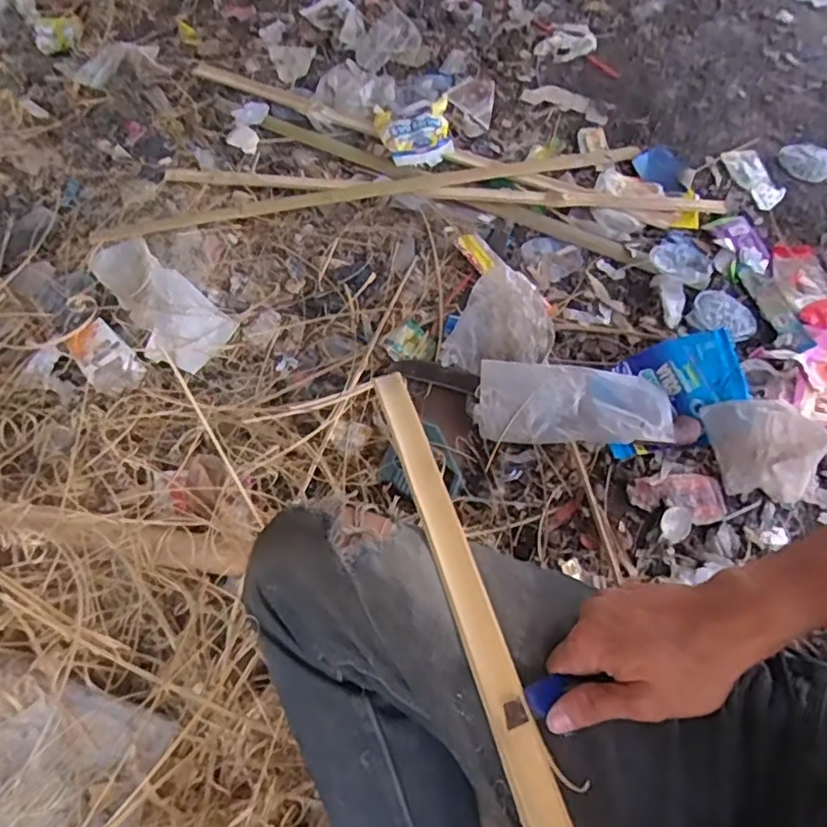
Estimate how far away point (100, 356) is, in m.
0.85
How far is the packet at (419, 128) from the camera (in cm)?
110.1
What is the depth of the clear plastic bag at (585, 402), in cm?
83.7
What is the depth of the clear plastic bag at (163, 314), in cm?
91.4
